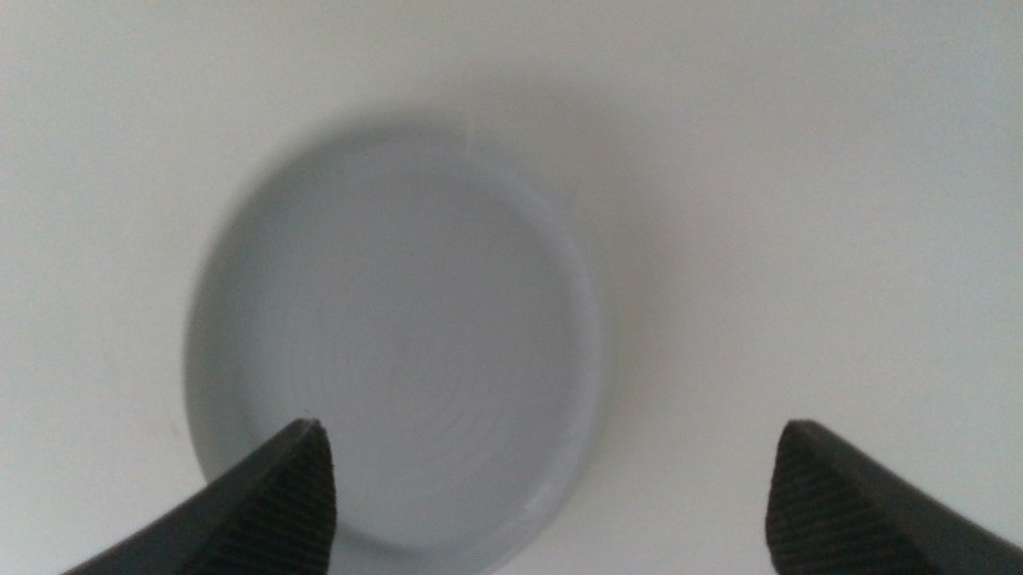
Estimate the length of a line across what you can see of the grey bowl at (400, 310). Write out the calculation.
True size ≈ 18.3 cm
Edge pixels: (187, 352), (606, 352)
Apparent size = 606 − 187 = 419 px
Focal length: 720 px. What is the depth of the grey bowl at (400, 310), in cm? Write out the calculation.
Distance from the camera = focal length × true size ÷ apparent size = 720 × 18.3 ÷ 419 = 31.4 cm
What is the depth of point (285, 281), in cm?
32.2
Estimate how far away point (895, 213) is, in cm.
25.5
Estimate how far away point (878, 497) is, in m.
0.090
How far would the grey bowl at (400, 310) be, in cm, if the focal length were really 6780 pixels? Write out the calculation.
Distance from the camera = focal length × true size ÷ apparent size = 6780 × 18.3 ÷ 419 = 296.1 cm
